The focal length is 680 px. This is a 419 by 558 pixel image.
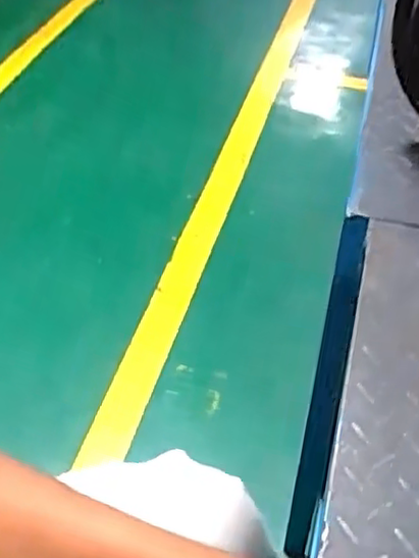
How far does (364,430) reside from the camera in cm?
48.5

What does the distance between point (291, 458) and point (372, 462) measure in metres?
1.00

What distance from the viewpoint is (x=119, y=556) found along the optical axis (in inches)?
11.23

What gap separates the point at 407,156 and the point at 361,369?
1.248 feet

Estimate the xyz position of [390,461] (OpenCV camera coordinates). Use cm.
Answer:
(12.9, 12.9, 46.5)

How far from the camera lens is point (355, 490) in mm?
449

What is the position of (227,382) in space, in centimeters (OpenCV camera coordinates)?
(4.2, 23.1, 150.7)

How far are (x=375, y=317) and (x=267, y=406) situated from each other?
0.91 metres

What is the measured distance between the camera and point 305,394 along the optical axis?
55.39 inches

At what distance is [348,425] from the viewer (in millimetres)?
488

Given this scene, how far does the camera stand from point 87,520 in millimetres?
311

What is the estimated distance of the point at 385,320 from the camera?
586 millimetres

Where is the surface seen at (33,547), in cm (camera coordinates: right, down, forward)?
(-8.3, 12.6, 31.3)

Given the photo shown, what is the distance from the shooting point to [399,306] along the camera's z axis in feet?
1.99

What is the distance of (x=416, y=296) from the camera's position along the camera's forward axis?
2.010 ft

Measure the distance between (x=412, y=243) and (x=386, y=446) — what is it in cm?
26.3
